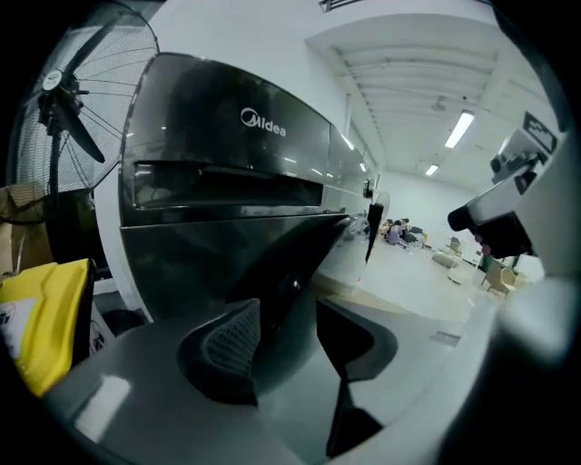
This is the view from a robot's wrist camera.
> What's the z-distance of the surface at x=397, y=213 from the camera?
approximately 4.43 meters
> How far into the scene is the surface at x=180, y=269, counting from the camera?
approximately 0.08 meters
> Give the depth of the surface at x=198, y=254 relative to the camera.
approximately 0.09 meters
